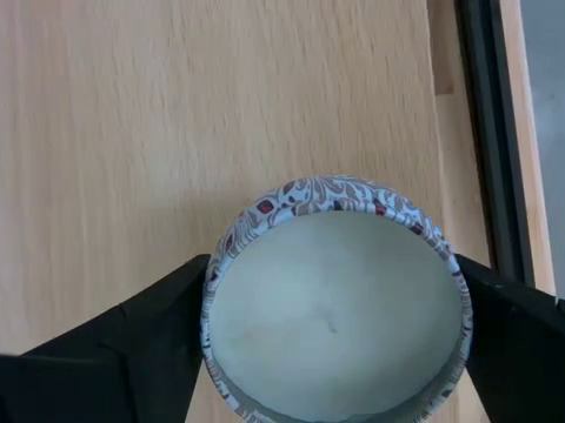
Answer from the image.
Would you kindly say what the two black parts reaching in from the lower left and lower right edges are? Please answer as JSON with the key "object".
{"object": "gripper fingers"}
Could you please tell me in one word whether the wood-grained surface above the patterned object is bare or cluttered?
Bare
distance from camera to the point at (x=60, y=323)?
138 mm.
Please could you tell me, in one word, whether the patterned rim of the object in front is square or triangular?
Round
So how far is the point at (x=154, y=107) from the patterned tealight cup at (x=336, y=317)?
90 mm.
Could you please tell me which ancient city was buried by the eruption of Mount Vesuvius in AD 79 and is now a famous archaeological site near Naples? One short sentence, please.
The city was Pompeii.
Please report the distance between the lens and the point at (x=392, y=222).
81 mm.
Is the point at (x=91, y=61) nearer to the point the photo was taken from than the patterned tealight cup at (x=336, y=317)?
Nope.
